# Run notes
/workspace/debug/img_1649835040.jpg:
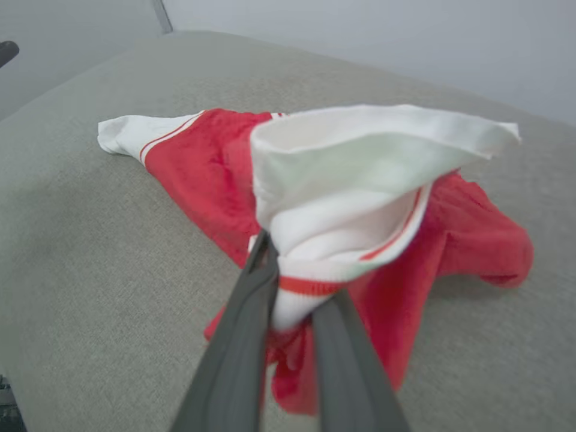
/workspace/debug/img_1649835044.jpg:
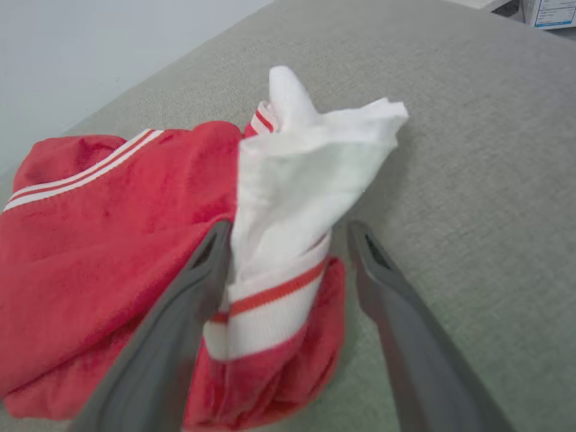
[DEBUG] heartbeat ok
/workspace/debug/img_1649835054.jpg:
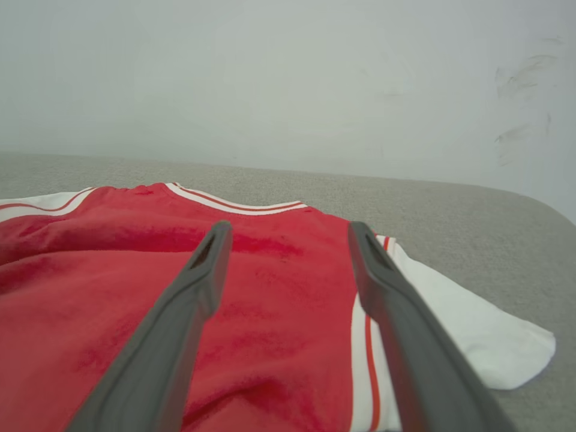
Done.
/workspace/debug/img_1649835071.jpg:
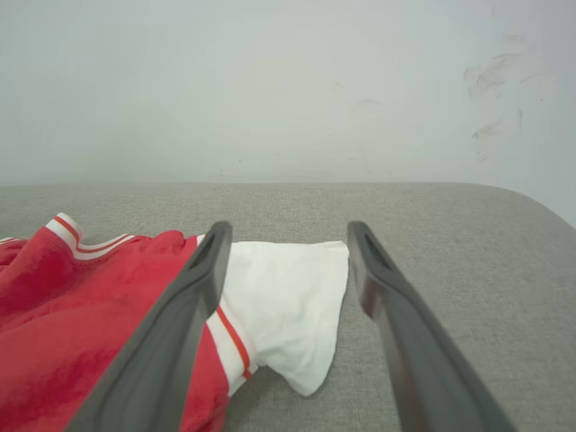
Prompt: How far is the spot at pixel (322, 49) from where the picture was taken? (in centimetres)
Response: 45.3 cm

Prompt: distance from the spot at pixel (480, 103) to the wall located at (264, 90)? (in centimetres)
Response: 36.5 cm

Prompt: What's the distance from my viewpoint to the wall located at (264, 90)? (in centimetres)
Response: 48.9 cm

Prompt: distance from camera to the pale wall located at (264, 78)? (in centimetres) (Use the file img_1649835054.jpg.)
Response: 47.7 cm

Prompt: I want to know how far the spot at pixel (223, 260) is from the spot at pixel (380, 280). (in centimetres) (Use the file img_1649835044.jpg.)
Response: 5.0 cm

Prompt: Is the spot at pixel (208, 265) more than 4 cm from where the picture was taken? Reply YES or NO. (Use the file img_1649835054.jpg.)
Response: YES

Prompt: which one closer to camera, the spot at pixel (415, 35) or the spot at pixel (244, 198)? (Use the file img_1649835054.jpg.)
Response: the spot at pixel (244, 198)

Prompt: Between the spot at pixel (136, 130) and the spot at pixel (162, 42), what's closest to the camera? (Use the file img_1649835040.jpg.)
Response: the spot at pixel (136, 130)

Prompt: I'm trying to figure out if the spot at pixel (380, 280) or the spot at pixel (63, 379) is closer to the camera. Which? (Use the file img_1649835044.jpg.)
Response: the spot at pixel (380, 280)

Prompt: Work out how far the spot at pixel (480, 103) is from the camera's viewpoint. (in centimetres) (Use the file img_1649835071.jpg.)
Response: 48.5 cm

